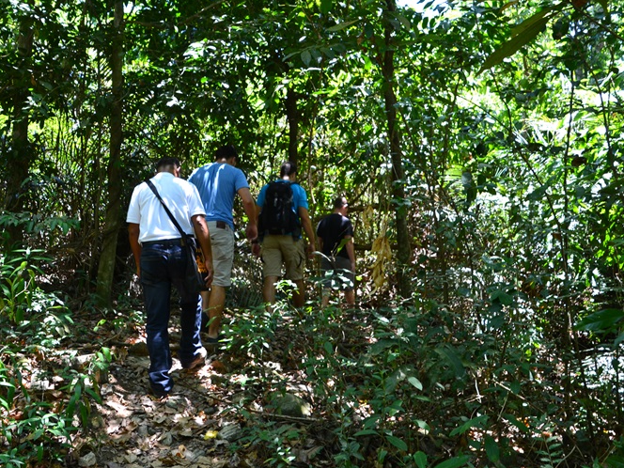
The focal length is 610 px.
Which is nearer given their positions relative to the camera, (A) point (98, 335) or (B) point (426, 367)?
(B) point (426, 367)

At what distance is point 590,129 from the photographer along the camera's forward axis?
4780 mm

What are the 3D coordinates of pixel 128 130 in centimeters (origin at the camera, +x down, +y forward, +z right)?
(-129, 755, -228)

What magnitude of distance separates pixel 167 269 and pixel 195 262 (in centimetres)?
23

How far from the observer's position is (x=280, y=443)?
417 centimetres

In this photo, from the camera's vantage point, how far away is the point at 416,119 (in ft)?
15.9

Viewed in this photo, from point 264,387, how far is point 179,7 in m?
4.71

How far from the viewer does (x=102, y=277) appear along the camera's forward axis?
6972mm

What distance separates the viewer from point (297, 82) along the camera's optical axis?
285 inches

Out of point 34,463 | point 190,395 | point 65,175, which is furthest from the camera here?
point 65,175

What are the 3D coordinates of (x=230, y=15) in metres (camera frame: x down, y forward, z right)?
(-2.51, 6.98, -0.93)

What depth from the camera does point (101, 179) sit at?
731 cm

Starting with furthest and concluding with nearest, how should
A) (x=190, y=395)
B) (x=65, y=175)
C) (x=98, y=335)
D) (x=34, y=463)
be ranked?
(x=65, y=175)
(x=98, y=335)
(x=190, y=395)
(x=34, y=463)

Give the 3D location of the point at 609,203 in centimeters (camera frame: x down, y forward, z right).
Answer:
(-19, 375, 182)

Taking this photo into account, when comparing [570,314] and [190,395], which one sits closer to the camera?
[570,314]

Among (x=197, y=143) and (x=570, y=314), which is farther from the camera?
(x=197, y=143)

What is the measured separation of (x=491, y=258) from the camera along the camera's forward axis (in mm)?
4059

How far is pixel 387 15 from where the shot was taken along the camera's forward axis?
457cm

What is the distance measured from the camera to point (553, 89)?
5583 millimetres

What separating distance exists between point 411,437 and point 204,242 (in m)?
2.42

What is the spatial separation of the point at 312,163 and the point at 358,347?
337cm

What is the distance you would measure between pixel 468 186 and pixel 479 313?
902 mm

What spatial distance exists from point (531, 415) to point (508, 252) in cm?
146
